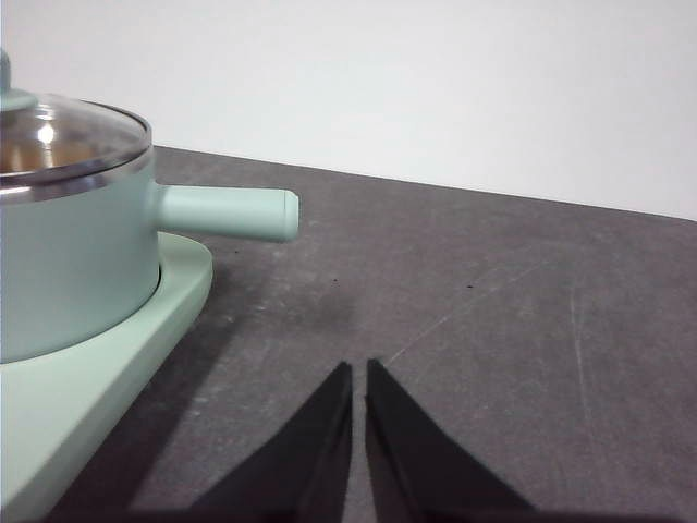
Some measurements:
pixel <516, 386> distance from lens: 35.3 cm
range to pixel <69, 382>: 23.1 cm
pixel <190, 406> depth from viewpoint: 30.1 cm
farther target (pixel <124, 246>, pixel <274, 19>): pixel <274, 19>
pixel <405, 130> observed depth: 71.6 cm
